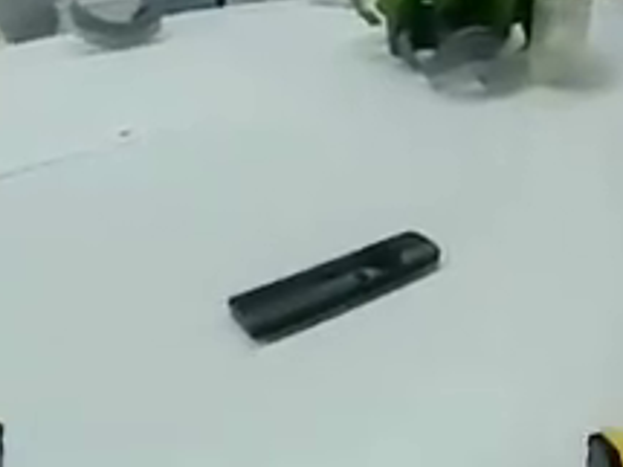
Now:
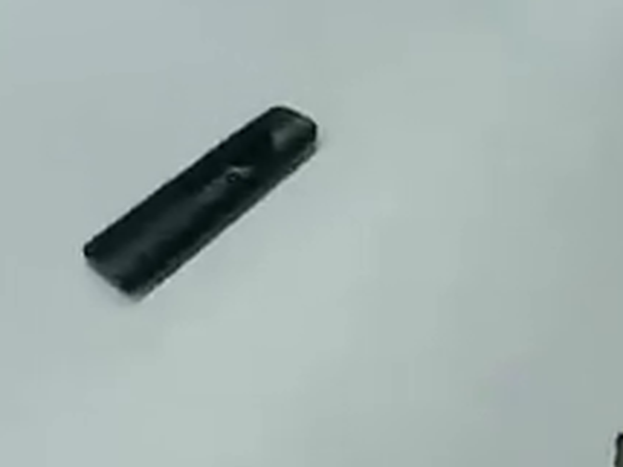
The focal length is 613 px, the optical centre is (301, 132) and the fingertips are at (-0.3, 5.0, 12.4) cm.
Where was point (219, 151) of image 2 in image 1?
[356, 255]
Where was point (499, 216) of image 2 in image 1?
[573, 343]
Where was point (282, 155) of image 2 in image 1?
[407, 268]
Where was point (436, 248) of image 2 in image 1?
[512, 357]
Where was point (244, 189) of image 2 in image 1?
[370, 286]
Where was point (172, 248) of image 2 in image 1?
[300, 315]
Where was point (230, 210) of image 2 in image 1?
[355, 298]
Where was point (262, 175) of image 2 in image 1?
[387, 279]
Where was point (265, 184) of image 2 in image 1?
[387, 286]
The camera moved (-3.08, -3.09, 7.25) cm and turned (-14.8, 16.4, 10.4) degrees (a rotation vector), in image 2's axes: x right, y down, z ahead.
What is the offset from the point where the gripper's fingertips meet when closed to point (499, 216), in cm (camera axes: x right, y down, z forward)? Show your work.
In image 1: (573, 343)
Lens distortion: too large to triangulate
Depth by eye ≈ 30.8 cm
Right of the camera ≈ 10.4 cm
Down from the camera ≈ 4.4 cm
Offset = (right, down, depth) - fingertips = (10.4, 4.4, 30.8) - (-0.3, 5.0, 12.4) = (10.7, -0.6, 18.4) cm
Between the fingers? no
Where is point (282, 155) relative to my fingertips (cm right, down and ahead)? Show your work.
In image 1: (407, 268)
Lens distortion: too large to triangulate
Depth by eye ≈ 33.8 cm
Right of the camera = (x - centre x) * depth / focal length = (282 - 301) * 33.8 / 613 = -1.0 cm
Down from the camera = (y - centre y) * depth / focal length = (155 - 132) * 33.8 / 613 = 1.3 cm
Offset = (right, down, depth) - fingertips = (-1.0, 1.3, 33.8) - (-0.3, 5.0, 12.4) = (-0.7, -3.7, 21.4) cm
Between the fingers? no
